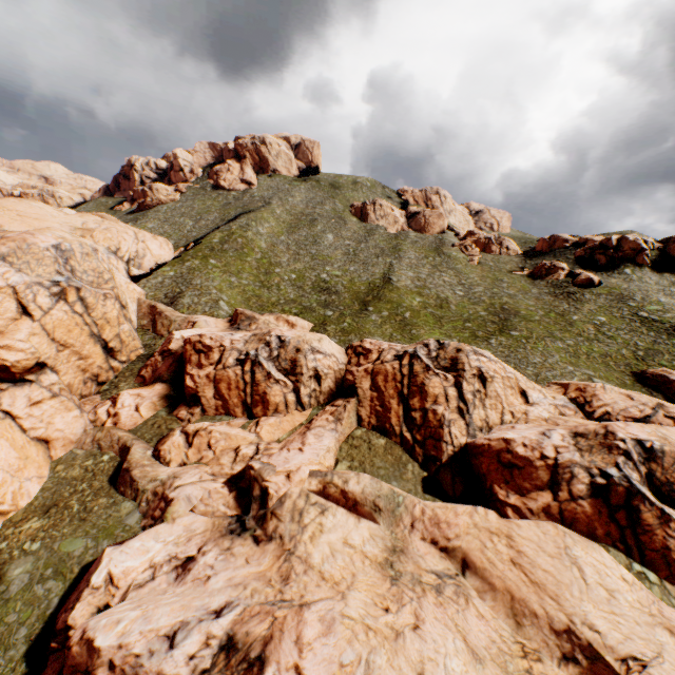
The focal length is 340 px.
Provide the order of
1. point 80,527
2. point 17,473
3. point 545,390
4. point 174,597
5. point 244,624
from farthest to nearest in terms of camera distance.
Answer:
point 545,390, point 17,473, point 80,527, point 174,597, point 244,624

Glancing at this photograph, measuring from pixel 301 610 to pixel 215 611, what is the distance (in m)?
3.97

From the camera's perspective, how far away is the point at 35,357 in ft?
96.8

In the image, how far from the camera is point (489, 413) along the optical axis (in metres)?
30.1

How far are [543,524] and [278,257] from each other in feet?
195

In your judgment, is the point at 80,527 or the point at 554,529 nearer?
the point at 554,529

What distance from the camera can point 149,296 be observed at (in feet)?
170

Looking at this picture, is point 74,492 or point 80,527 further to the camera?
point 74,492

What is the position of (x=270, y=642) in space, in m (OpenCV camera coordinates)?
(-2.53, 11.55, 12.77)

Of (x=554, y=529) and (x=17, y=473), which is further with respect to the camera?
(x=17, y=473)

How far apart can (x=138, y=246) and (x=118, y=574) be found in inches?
2063

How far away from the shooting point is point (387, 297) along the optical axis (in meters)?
55.6

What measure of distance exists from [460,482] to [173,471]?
2262 cm

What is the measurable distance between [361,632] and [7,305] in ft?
118

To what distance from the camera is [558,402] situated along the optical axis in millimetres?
33094

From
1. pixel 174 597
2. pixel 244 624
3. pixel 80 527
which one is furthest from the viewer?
pixel 80 527

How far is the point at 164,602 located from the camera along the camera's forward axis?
631 inches

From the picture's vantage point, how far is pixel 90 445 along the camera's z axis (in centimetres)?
3002

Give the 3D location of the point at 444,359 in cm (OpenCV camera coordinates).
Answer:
(1055, 213, 3325)

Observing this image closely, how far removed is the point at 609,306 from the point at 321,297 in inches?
1780

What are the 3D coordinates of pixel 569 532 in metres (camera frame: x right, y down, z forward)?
(14.31, 12.03, 20.86)

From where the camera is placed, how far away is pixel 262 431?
30922mm

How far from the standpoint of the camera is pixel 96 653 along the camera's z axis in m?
13.4
